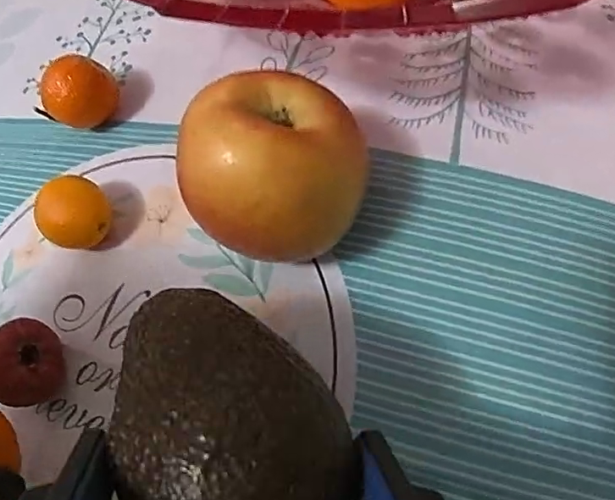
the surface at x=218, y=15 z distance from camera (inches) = 6.3
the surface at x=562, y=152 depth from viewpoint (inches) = 7.4
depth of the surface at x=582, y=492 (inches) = 5.4
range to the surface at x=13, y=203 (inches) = 9.4
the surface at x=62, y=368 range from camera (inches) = 7.2
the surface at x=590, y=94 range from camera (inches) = 7.8
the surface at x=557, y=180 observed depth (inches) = 7.3
